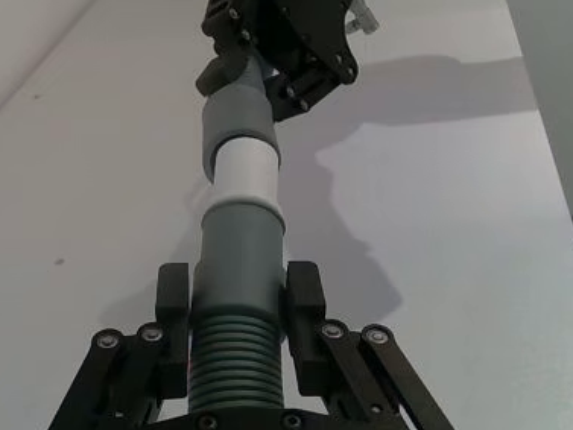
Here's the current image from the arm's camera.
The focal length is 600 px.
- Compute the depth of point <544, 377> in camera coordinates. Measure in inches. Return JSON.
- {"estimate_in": 11.5}
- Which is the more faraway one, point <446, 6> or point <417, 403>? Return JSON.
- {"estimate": "point <446, 6>"}
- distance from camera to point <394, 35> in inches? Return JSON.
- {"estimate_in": 23.3}
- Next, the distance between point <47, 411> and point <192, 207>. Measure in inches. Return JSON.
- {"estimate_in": 6.8}
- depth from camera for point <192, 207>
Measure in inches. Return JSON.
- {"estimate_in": 16.4}
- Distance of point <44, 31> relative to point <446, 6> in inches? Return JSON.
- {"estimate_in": 17.2}
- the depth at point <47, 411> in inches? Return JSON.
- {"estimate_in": 11.6}
